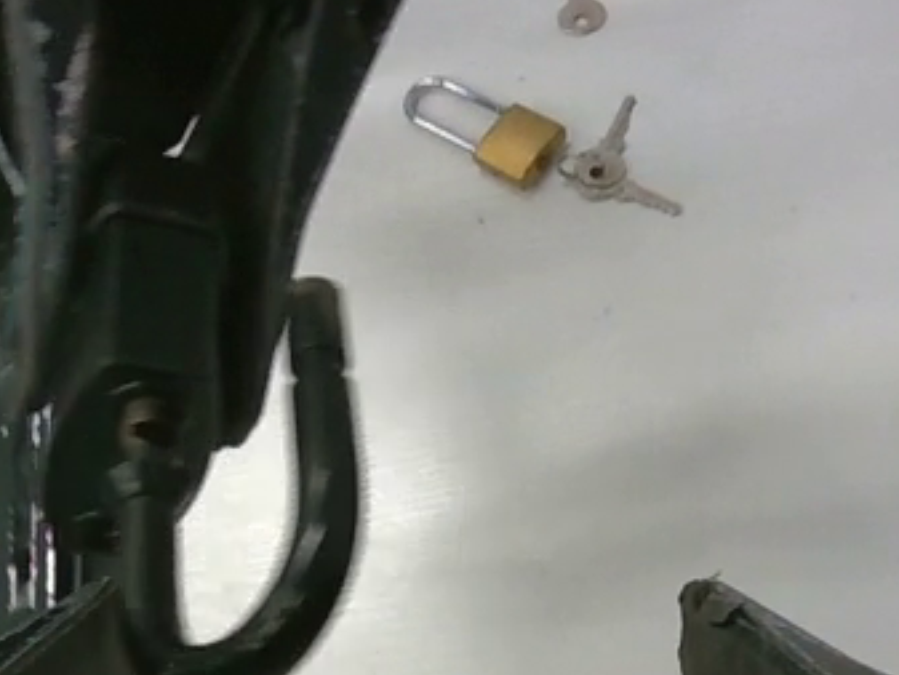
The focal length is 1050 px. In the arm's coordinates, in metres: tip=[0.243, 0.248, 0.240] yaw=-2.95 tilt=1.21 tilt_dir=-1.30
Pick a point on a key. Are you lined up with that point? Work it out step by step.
Key: at (582, 14)
Going straight down, the gripper lands at: (405, 601)
Gap right in the picture ≈ 0.026 m
Gap up in the picture ≈ 0.297 m
Picture right, in the arm's axes = (cos(yaw), sin(yaw)) = (cos(-2.95), sin(-2.95)) = (-0.982, -0.190)
Picture up, in the arm's axes = (-sin(yaw), cos(yaw)) = (0.190, -0.982)
Move = gap right × picture right + gap up × picture up = 0.026 × (-0.982, -0.190) + 0.297 × (0.190, -0.982) = (0.031, -0.297) m
Goal = tip + move = (0.243, 0.248) + (0.031, -0.297) = (0.274, -0.049) m
Distance to move = √(0.031² + (-0.297)²) = 0.299 m
Lined up (within 0.02 m)? 0.299 ≥ 0.02, so no
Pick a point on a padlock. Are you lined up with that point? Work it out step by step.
Padlock: at (521, 140)
Going straight down, the gripper lands at: (405, 601)
Gap right in the picture ≈ -0.002 m
Gap up in the picture ≈ 0.230 m
Picture right, in the arm's axes = (cos(yaw), sin(yaw)) = (cos(-2.95), sin(-2.95)) = (-0.982, -0.190)
Picture up, in the arm's axes = (-sin(yaw), cos(yaw)) = (0.190, -0.982)
Move = gap right × picture right + gap up × picture up = -0.002 × (-0.982, -0.190) + 0.230 × (0.190, -0.982) = (0.046, -0.225) m
Goal = tip + move = (0.243, 0.248) + (0.046, -0.225) = (0.289, 0.023) m
Distance to move = √(0.046² + (-0.225)²) = 0.230 m
Lined up (within 0.02 m)? 0.230 ≥ 0.02, so no
